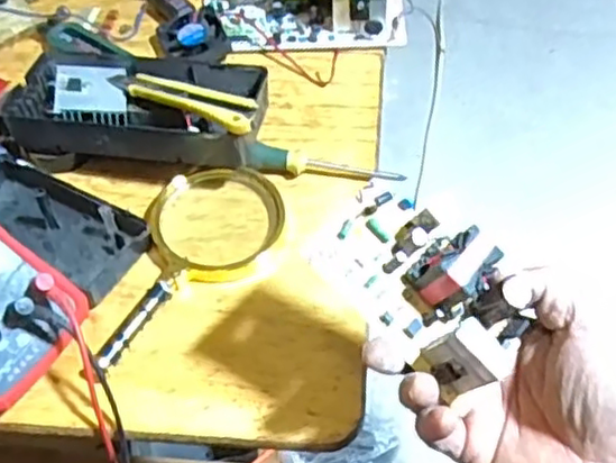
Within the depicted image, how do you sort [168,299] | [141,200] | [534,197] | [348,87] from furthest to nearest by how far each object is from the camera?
1. [534,197]
2. [348,87]
3. [141,200]
4. [168,299]

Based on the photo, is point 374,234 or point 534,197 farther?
point 534,197

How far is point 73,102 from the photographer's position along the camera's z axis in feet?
1.721

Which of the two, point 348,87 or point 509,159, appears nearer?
point 348,87

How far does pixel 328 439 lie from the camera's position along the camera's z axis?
428 millimetres

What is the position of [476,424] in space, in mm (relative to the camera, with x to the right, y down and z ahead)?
(87, 99, 378)

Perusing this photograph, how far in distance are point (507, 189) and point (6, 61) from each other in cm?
83.8

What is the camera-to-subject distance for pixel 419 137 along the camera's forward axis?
127.3 cm

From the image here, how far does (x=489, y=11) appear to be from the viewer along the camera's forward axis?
1.434 meters

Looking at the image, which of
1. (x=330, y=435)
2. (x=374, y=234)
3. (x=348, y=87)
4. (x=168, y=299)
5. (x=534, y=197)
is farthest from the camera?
(x=534, y=197)

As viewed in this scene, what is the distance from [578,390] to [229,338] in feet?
0.699

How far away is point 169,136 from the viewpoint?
1.660ft

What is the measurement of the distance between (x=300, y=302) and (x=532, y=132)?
0.915 metres

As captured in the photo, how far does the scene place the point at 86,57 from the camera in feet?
1.871

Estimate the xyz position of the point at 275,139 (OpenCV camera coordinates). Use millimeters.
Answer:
(-24, -67, 562)

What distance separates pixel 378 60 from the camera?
607 millimetres

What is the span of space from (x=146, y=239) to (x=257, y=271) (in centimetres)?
7.7

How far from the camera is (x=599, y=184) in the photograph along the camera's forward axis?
48.34 inches

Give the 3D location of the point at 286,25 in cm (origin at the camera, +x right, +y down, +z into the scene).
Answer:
(-1.7, -16.5, 61.9)

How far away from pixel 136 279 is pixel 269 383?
4.62 inches

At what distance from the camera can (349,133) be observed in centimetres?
56.2

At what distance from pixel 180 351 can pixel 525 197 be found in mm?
881

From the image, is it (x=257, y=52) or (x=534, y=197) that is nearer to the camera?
(x=257, y=52)
